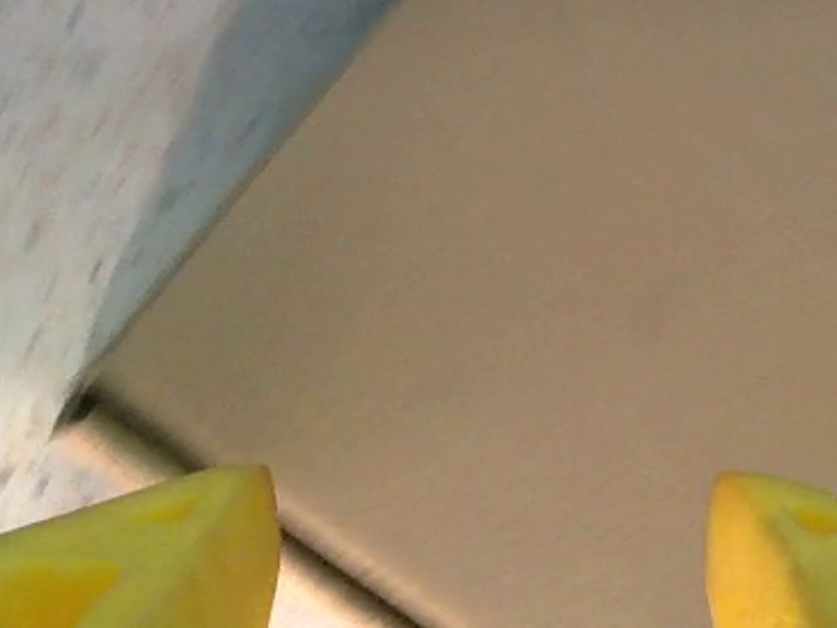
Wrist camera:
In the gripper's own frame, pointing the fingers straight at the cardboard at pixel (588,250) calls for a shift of 0.8 in to the right and 1.1 in down.
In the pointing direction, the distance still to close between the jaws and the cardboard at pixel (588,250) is 4.0 in.
